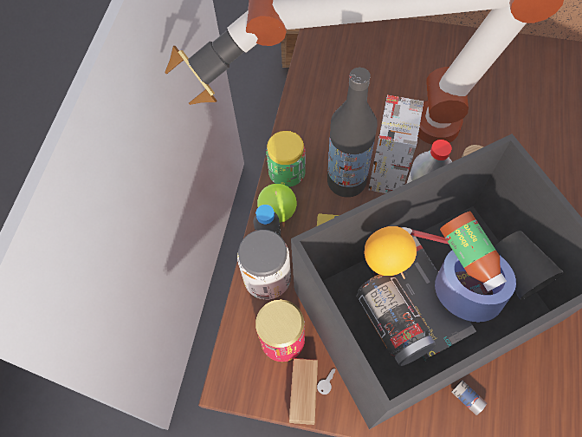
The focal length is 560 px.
estimated depth of the cup at pixel (527, 264) ... 82.7 cm
measured distance the bottle at pixel (474, 250) to the can at pixel (281, 329) ... 30.5 cm
lens-to-pixel (121, 91) distance ... 96.3 cm
depth separation the can at pixel (281, 329) to pixel (568, 152) ... 25.2 cm
